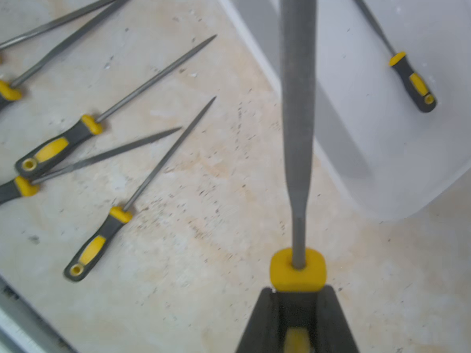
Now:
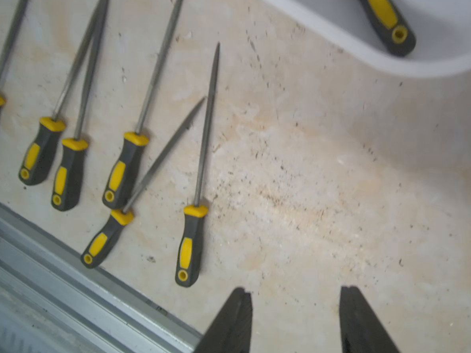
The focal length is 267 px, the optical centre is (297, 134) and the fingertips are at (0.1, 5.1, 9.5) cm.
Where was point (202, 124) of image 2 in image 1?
[168, 147]
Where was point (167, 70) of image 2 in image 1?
[157, 87]
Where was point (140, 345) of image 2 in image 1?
out of view
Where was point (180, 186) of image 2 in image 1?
[113, 185]
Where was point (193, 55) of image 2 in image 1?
[189, 91]
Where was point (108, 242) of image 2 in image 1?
out of view
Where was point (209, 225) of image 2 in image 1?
[125, 230]
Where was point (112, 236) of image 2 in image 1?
[0, 201]
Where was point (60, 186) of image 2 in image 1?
out of view
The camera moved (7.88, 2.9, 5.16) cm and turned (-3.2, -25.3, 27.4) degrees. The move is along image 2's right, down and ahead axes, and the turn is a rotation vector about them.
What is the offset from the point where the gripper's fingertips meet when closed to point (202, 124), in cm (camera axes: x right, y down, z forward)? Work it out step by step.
In image 1: (168, 147)
Lens distortion: small
Without the rotation = (168, 147) rotated by (3.2, 25.3, -27.4) degrees = (306, 158)
Shift in x = 306 - 202 = 104 px
Pixels from centre = 306 - 297 = 9 px
Depth = (focal length * move right - pixels from centre * move ahead) / shift = (267 * 7.88 - 9 * 5.16) / 104 = (2103.96 - 46.44) / 104 = 2057.52 / 104 = 19.8 cm
Right of the camera = (x - centre x) * depth / focal length = (202 - 297) * 19.8 / 267 = -7.0 cm
Down from the camera = (y - centre y) * depth / focal length = (124 - 134) * 19.8 / 267 = -0.7 cm
From the fingertips = (right, down, depth) - fingertips = (-7.0, -0.7, 19.8) - (0.1, 5.1, 9.5) = (-7.1, -5.8, 10.3) cm
Between the fingers? no
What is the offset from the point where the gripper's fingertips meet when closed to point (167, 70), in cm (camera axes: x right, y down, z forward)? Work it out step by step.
In image 1: (157, 87)
Lens distortion: small
Without the rotation = (157, 87) rotated by (3.2, 25.3, -27.4) degrees = (274, 114)
Shift in x = 274 - 167 = 107 px
Pixels from centre = 274 - 297 = -23 px
Depth = (focal length * move right - pixels from centre * move ahead) / shift = (267 * 7.88 - (-23) * 5.16) / 107 = (2103.96 - (-118.68)) / 107 = 2222.64 / 107 = 20.8 cm
Right of the camera: about -10.1 cm
Down from the camera: about -4.6 cm
From the fingertips = (right, down, depth) - fingertips = (-10.1, -4.6, 20.8) - (0.1, 5.1, 9.5) = (-10.2, -9.7, 11.3) cm
Between the fingers? no
